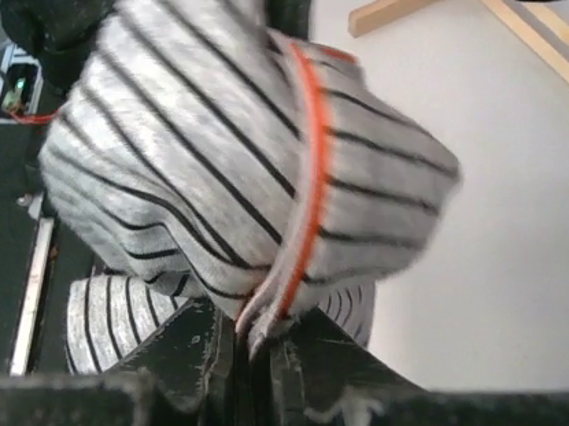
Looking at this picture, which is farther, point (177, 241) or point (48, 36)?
point (48, 36)

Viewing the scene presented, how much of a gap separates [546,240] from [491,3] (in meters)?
0.246

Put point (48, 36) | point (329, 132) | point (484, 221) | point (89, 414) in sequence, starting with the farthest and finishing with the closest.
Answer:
1. point (484, 221)
2. point (48, 36)
3. point (329, 132)
4. point (89, 414)

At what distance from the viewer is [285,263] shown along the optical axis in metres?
0.094

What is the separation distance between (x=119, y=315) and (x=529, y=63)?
513 millimetres

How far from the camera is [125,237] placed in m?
0.106

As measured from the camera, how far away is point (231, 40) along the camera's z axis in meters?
0.099

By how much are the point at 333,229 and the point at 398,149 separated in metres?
0.021

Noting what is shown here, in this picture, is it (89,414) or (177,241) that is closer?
(89,414)

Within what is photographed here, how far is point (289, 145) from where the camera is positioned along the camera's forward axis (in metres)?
0.095

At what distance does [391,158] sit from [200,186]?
33mm

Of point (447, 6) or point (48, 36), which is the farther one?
point (447, 6)

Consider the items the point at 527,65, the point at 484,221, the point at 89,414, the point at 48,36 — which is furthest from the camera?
the point at 527,65

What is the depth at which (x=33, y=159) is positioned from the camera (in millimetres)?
488

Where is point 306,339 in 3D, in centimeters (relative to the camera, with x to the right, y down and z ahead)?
(0.3, 1.9, 9.2)

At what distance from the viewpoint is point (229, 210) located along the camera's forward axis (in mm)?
95

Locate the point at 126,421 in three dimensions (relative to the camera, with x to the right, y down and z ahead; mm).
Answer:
(-9, 12, 34)

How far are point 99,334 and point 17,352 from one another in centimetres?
33.0

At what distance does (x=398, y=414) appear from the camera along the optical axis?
0.035 metres

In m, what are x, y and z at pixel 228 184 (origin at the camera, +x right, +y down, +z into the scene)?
(-0.009, -0.005, 0.095)

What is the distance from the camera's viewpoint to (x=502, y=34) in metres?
0.559

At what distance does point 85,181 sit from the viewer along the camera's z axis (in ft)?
0.339

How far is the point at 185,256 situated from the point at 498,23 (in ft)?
1.793
